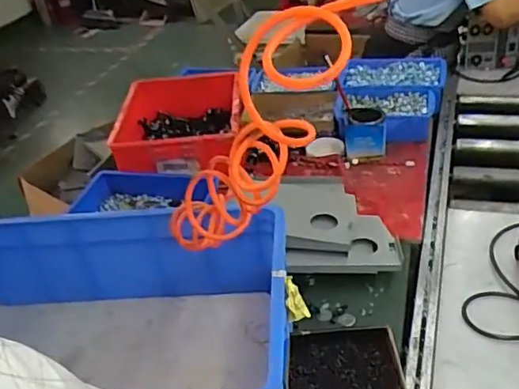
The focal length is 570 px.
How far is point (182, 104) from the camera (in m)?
1.369
